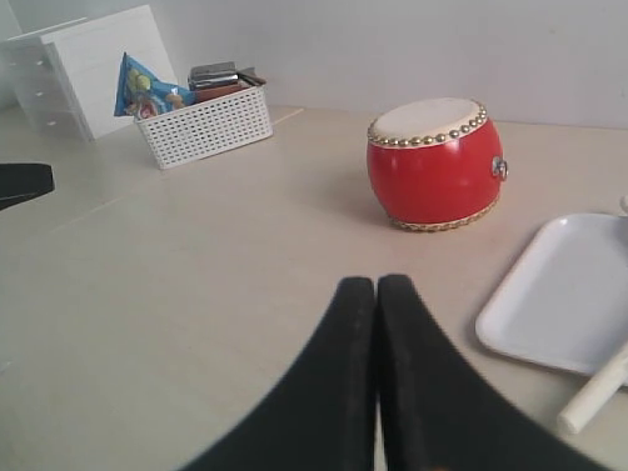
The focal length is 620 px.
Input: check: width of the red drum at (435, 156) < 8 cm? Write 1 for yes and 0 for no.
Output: 0
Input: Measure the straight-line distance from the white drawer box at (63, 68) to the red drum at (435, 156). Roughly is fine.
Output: 101 cm
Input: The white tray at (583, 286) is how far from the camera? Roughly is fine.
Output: 48 cm
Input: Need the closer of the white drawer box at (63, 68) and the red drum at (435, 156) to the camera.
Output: the red drum
